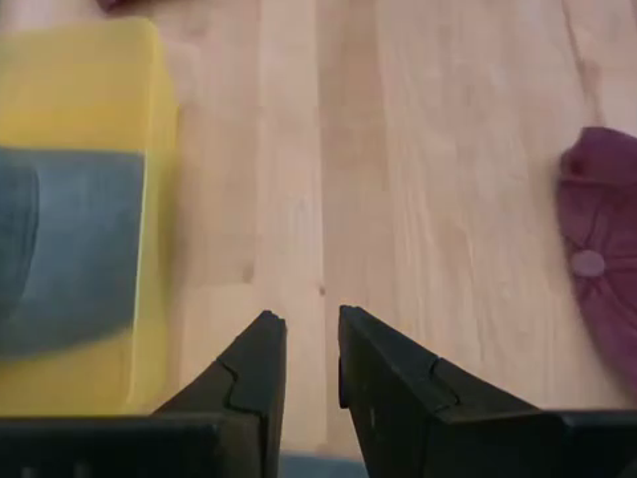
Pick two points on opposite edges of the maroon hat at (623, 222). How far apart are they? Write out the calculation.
Real size ≈ 13.3 cm
Edge pixels: (623, 134), (623, 376)
Apparent size = 376 - 134 = 242 px
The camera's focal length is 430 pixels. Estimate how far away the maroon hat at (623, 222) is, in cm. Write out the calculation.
Distance = focal length * real size / apparent size = 430 * 13.3 / 242 = 23.6 cm
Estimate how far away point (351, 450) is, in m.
0.249
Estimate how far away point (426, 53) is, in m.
0.328
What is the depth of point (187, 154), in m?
0.323
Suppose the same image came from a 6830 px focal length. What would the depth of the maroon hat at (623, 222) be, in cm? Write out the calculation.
Distance = focal length * real size / apparent size = 6830 * 13.3 / 242 = 375.4 cm
